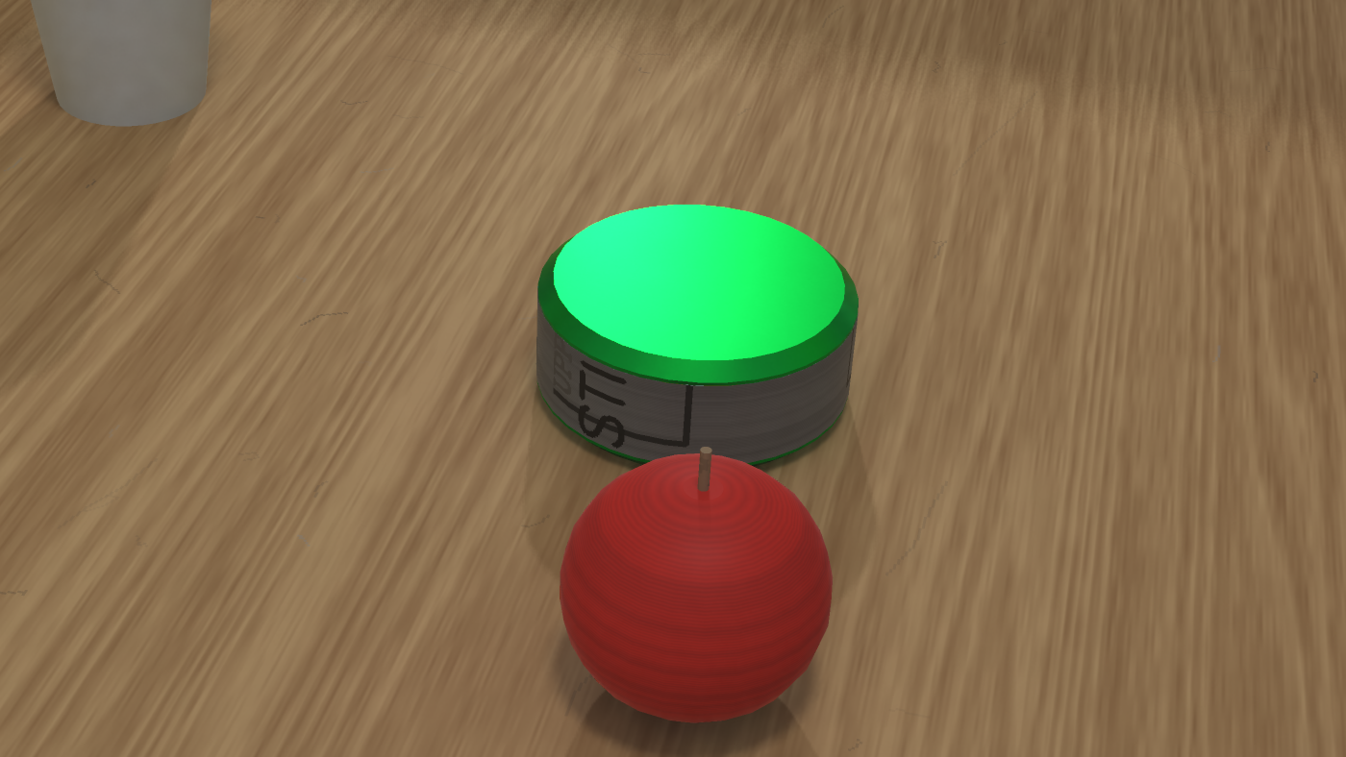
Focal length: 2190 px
Relative to the camera, pixel <813, 549> sits at a depth of 47 cm.
The 3D distance between the can near <695, 334> and pixel <601, 236> comes to 5 cm.
The range from the camera to the can near <695, 334> is 56 cm.
Judging by eye, pixel <679, 506> is 47 cm from the camera.
The distance from the camera to pixel <189, 172> comes out to 68 cm.
The picture puts pixel <771, 273> at a depth of 58 cm.
The depth at pixel <134, 19> is 68 cm.
